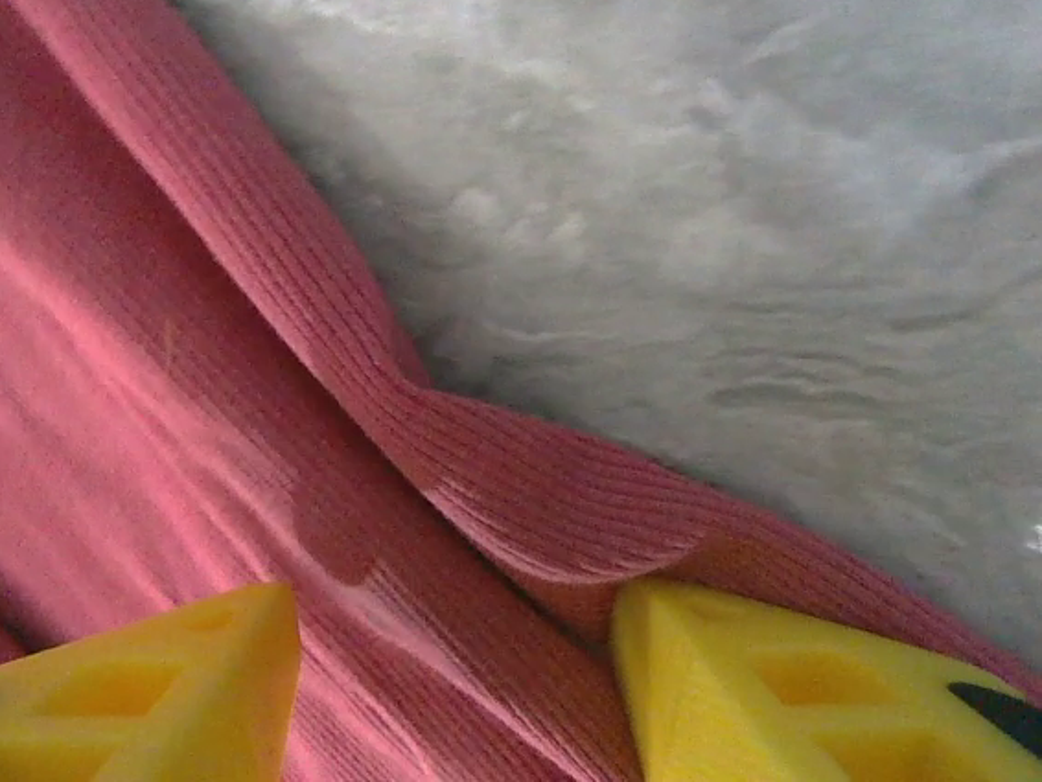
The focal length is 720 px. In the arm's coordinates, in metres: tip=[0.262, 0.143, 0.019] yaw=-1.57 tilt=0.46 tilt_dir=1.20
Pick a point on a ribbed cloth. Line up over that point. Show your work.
Ribbed cloth: pixel (148, 394)
Where the gripper would land: (463, 613)
Error right in the image ≈ -0.046 m
Error up in the image ≈ 0.026 m
Image right, in the arm's axes = (cos(yaw), sin(yaw)) = (cos(-1.57), sin(-1.57)) = (0.001, -1.000)
Image up, in the arm's axes = (-sin(yaw), cos(yaw)) = (1.000, 0.001)
Move = error right * image right + error up * image up = -0.046 * (0.001, -1.000) + 0.026 * (1.000, 0.001) = (0.026, 0.046) m
New position = tip + move = (0.262, 0.143) + (0.026, 0.046) = (0.288, 0.189) m
Distance to move = sqrt(0.026^2 + 0.046^2) = 0.053 m
Lined up before moving (within 0.02 m)? 0.053 >= 0.02, so no
